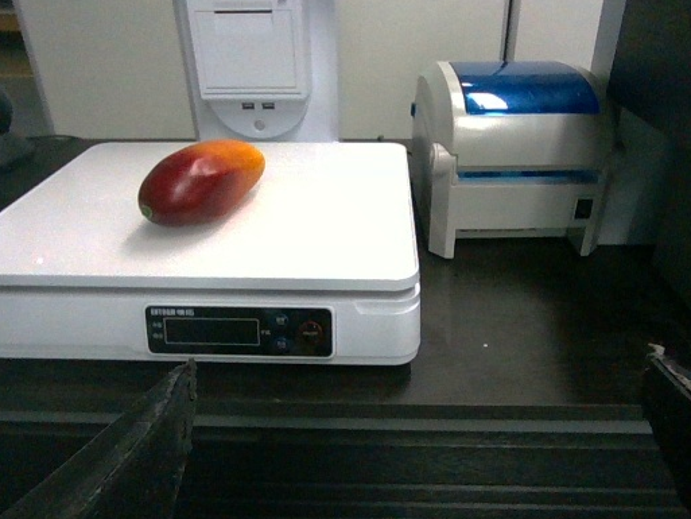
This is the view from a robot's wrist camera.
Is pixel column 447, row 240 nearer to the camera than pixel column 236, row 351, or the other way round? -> Pixel column 236, row 351 is nearer.
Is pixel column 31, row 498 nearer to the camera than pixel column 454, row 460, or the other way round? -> Pixel column 31, row 498 is nearer.
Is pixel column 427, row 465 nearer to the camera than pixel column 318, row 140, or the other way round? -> Pixel column 427, row 465 is nearer.
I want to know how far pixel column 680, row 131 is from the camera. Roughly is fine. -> 0.38 meters or so.
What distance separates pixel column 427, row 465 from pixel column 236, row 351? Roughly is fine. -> Just about 0.17 meters.
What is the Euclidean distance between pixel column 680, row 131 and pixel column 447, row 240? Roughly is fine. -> I'd say 0.23 meters.
